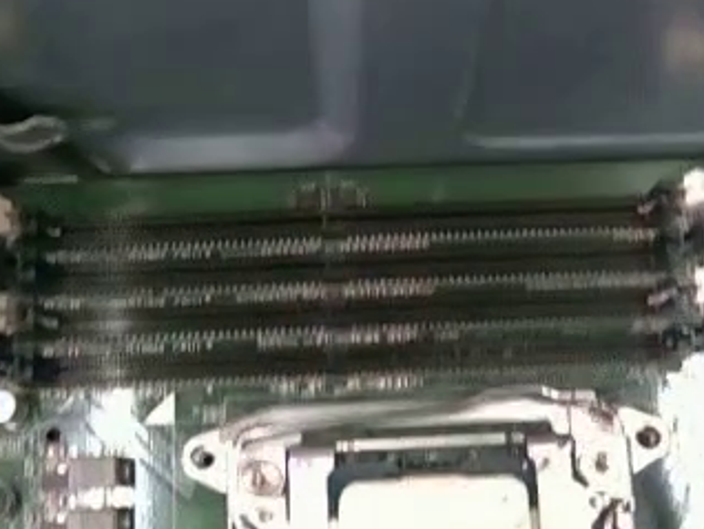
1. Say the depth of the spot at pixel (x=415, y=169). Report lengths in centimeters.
20.2 centimeters
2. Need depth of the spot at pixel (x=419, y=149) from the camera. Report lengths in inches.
7.8 inches
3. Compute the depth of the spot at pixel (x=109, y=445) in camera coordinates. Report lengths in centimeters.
18.7 centimeters
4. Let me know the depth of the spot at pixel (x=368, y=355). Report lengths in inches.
7.5 inches
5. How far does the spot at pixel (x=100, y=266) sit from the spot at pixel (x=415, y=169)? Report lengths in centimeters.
7.3 centimeters
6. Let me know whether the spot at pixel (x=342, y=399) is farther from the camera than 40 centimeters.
no
